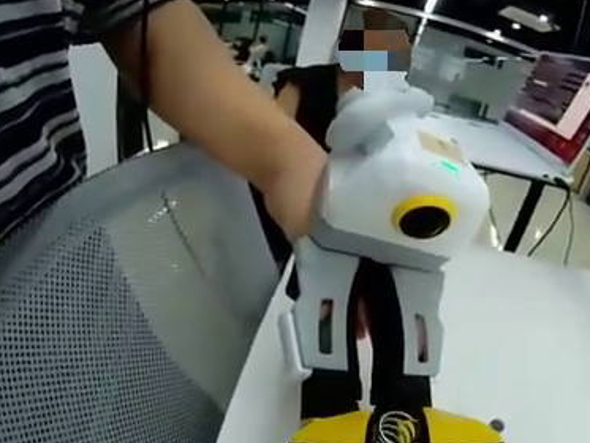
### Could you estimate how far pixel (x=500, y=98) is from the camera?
4367 mm

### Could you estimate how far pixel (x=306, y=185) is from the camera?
198 mm

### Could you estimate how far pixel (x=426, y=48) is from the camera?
4570 mm

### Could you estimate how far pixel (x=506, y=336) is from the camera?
312 mm

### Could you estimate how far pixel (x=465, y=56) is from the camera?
4390 mm

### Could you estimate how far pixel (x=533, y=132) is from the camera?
556 mm

